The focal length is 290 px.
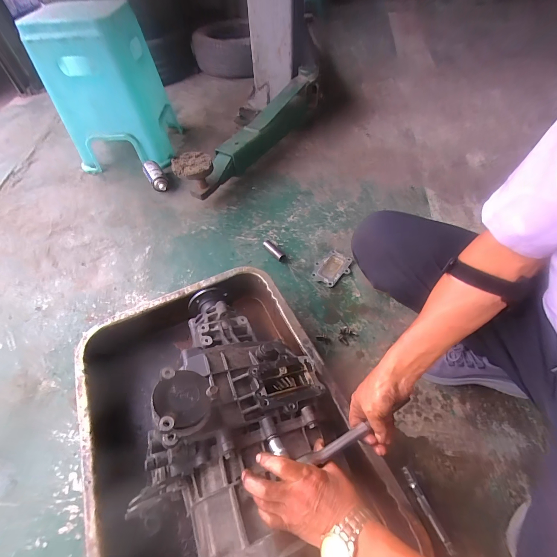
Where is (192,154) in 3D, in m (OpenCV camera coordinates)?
(-0.269, -0.391, 0.907)

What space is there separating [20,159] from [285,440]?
1438 mm

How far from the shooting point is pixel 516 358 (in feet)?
1.18

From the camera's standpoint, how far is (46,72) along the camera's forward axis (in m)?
0.89

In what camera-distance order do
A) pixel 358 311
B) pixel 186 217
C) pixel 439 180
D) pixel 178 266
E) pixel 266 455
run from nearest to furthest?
pixel 266 455
pixel 358 311
pixel 178 266
pixel 186 217
pixel 439 180

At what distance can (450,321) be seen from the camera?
1.223 ft

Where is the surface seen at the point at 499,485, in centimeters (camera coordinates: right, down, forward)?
(38.9, 36.3, 50.7)

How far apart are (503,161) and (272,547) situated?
4.499ft

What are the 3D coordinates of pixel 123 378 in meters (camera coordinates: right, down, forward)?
(-0.335, 0.216, 0.623)

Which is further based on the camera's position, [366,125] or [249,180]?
[366,125]

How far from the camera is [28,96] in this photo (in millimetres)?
1548

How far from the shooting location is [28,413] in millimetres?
606

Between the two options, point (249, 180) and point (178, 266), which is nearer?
point (178, 266)

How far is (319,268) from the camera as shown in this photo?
83.5 cm

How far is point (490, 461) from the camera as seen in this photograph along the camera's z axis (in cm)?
52.7

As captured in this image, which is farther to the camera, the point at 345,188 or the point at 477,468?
the point at 345,188

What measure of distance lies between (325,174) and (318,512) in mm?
1076

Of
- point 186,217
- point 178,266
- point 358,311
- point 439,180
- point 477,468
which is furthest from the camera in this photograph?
point 439,180

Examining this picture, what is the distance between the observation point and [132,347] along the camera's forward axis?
0.65 meters

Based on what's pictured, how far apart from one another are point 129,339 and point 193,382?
1.051 ft

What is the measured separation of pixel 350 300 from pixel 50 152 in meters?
1.43

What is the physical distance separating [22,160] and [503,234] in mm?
1553

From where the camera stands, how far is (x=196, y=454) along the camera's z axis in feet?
1.24
